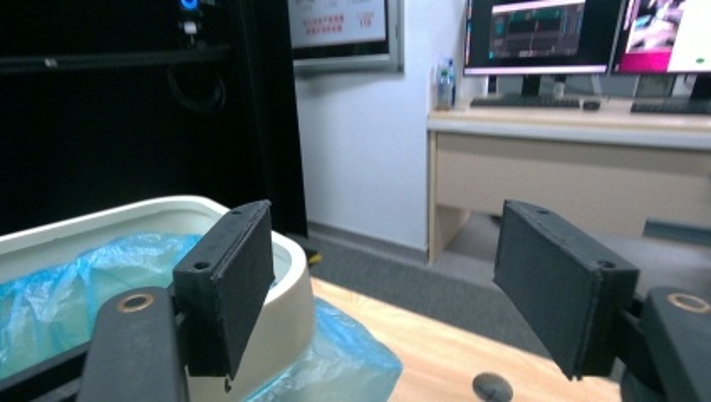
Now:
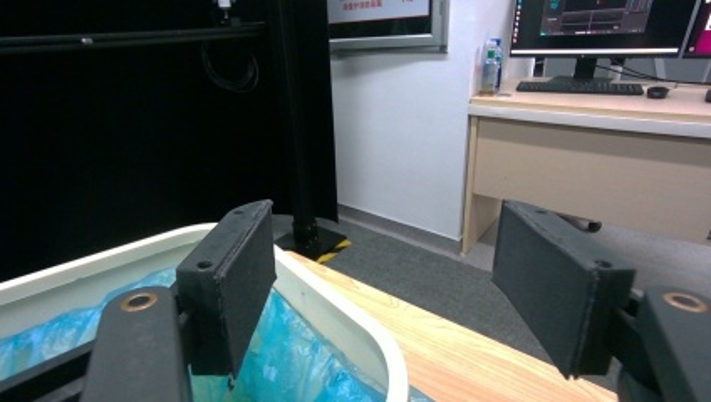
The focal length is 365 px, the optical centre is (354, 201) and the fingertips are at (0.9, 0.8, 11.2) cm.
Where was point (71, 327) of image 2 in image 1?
[49, 279]
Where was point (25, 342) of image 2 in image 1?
[10, 289]
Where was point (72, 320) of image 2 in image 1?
[50, 273]
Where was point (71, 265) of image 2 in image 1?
[49, 227]
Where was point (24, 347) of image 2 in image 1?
[9, 293]
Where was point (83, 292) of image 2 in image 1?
[59, 251]
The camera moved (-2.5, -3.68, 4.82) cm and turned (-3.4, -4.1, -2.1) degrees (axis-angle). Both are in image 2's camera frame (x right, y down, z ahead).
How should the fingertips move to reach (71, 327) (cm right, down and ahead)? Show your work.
In image 1: (49, 279)
Lens distortion: small
With the camera's turn undone = (49, 279) rotated by (3.4, 4.1, 2.1) degrees = (91, 243)
Parallax in y = 243 - 327 = -84 px
Pixels from centre = 243 - 201 = 42 px
Depth = (focal length * move down - pixels from centre * move ahead) / parallax = (365 * (-3.68) - 42 * 4.82) / (-84) = (-1343.2 - 202.44) / (-84) = -1545.64 / (-84) = 18.4 cm
Right of the camera = (x - centre x) * depth / focal length = (71 - 354) * 18.4 / 365 = -14.3 cm
Down from the camera = (y - centre y) * depth / focal length = (327 - 201) * 18.4 / 365 = 6.4 cm
Offset = (right, down, depth) - fingertips = (-14.3, 6.4, 18.4) - (0.9, 0.8, 11.2) = (-15.2, 5.6, 7.2) cm
If I closed now, would that point be between the fingertips? no
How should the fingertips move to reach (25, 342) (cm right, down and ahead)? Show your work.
In image 1: (10, 289)
Lens distortion: small
With the camera's turn undone = (10, 289) rotated by (3.4, 4.1, 2.1) degrees = (57, 251)
Parallax in y = 251 - 342 = -91 px
Pixels from centre = 251 - 201 = 50 px
Depth = (focal length * move down - pixels from centre * move ahead) / parallax = (365 * (-3.68) - 50 * 4.82) / (-91) = (-1343.2 - 241) / (-91) = -1584.2 / (-91) = 17.4 cm
Right of the camera = (x - centre x) * depth / focal length = (25 - 354) * 17.4 / 365 = -15.7 cm
Down from the camera = (y - centre y) * depth / focal length = (342 - 201) * 17.4 / 365 = 6.7 cm
Offset = (right, down, depth) - fingertips = (-15.7, 6.7, 17.4) - (0.9, 0.8, 11.2) = (-16.6, 5.9, 6.2) cm
If I closed now, would that point be between the fingertips? no
